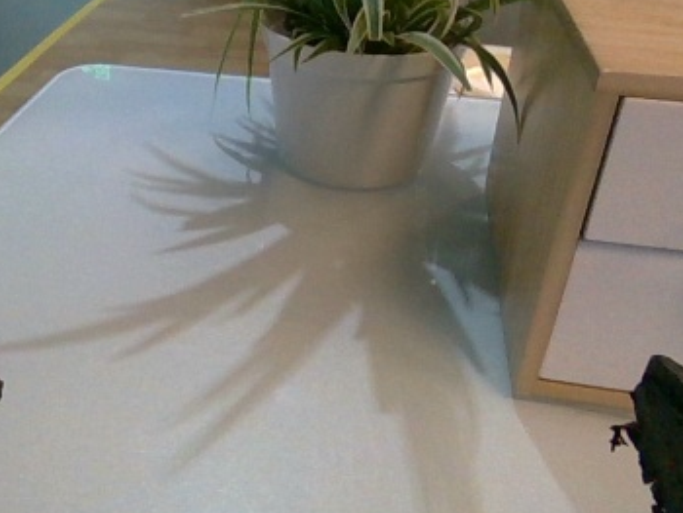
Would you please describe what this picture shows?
A leafy plant in a white container casts a spiky shadow across a white tabletop, next to a wooden unit with white drawer fronts.

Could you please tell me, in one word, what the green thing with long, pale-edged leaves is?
Plant

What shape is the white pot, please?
The pot is round and tapers to be narrower at the bottom.

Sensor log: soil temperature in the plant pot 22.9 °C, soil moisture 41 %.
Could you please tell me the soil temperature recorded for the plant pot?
The recorded soil temperature is 22.9 °C.

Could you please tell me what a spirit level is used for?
A spirit level is used to check whether a surface is perfectly horizontal or vertical.

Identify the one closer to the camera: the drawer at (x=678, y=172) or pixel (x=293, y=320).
drawer at (x=678, y=172)

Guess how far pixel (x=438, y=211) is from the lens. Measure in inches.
26.3

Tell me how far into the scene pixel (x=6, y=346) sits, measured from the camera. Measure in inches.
18.9

